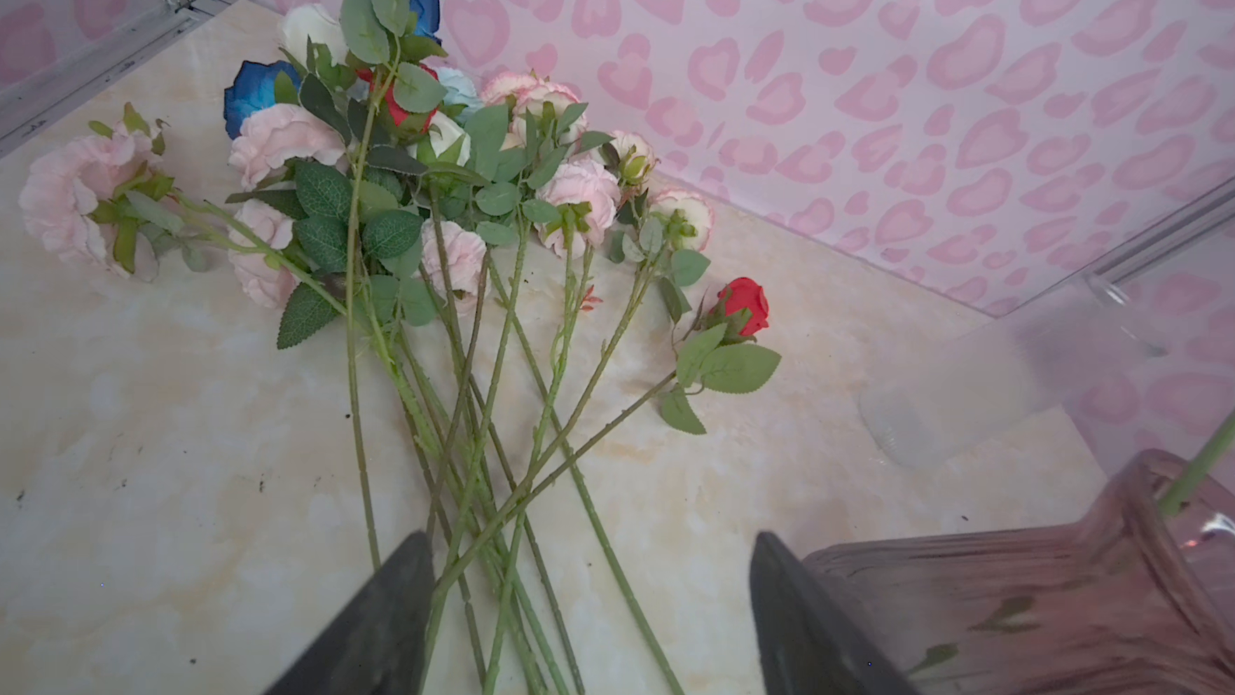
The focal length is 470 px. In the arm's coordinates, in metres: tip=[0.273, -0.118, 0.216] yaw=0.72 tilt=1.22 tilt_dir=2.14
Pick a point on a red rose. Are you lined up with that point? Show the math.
Red rose: pixel (742, 295)
Going straight down, the gripper lands at: (424, 669)
Offset right in the image: about 0.225 m
Offset up in the image: about 0.263 m
Image right, in the arm's axes = (cos(yaw), sin(yaw)) = (cos(0.72), sin(0.72)) = (0.752, 0.659)
Image up, in the arm's axes = (-sin(yaw), cos(yaw)) = (-0.659, 0.752)
Move = offset right * image right + offset up * image up = 0.225 * (0.752, 0.659) + 0.263 * (-0.659, 0.752) = (-0.004, 0.346) m
Target = tip + move = (0.273, -0.118) + (-0.004, 0.346) = (0.269, 0.228) m
Distance to move = sqrt((-0.004)^2 + 0.346^2) = 0.346 m
Lined up (within 0.02 m)? 0.346 >= 0.02, so no
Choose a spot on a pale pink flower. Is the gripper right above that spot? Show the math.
Pale pink flower: pixel (280, 131)
Going straight down, the gripper lands at: (424, 669)
Offset right in the image: about -0.149 m
Offset up in the image: about 0.235 m
Image right, in the arm's axes = (cos(yaw), sin(yaw)) = (cos(0.72), sin(0.72)) = (0.752, 0.659)
Image up, in the arm's axes = (-sin(yaw), cos(yaw)) = (-0.659, 0.752)
Move = offset right * image right + offset up * image up = -0.149 * (0.752, 0.659) + 0.235 * (-0.659, 0.752) = (-0.267, 0.079) m
Target = tip + move = (0.273, -0.118) + (-0.267, 0.079) = (0.006, -0.039) m
Distance to move = sqrt((-0.267)^2 + 0.079^2) = 0.278 m
Lined up (within 0.02 m)? 0.278 >= 0.02, so no
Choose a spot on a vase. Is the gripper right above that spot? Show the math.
Vase: pixel (1121, 610)
Going straight down, the gripper lands at: (424, 669)
Offset right in the image: about 0.233 m
Offset up in the image: about 0.007 m
Image right, in the arm's axes = (cos(yaw), sin(yaw)) = (cos(0.72), sin(0.72)) = (0.752, 0.659)
Image up, in the arm's axes = (-sin(yaw), cos(yaw)) = (-0.659, 0.752)
Move = offset right * image right + offset up * image up = 0.233 * (0.752, 0.659) + 0.007 * (-0.659, 0.752) = (0.171, 0.159) m
Target = tip + move = (0.273, -0.118) + (0.171, 0.159) = (0.444, 0.041) m
Distance to move = sqrt(0.171^2 + 0.159^2) = 0.233 m
Lined up (within 0.02 m)? 0.233 >= 0.02, so no
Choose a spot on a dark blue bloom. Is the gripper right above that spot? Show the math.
Dark blue bloom: pixel (248, 96)
Going straight down, the gripper lands at: (424, 669)
Offset right in the image: about -0.204 m
Offset up in the image: about 0.315 m
Image right, in the arm's axes = (cos(yaw), sin(yaw)) = (cos(0.72), sin(0.72)) = (0.752, 0.659)
Image up, in the arm's axes = (-sin(yaw), cos(yaw)) = (-0.659, 0.752)
Move = offset right * image right + offset up * image up = -0.204 * (0.752, 0.659) + 0.315 * (-0.659, 0.752) = (-0.361, 0.102) m
Target = tip + move = (0.273, -0.118) + (-0.361, 0.102) = (-0.088, -0.016) m
Distance to move = sqrt((-0.361)^2 + 0.102^2) = 0.375 m
Lined up (within 0.02 m)? 0.375 >= 0.02, so no
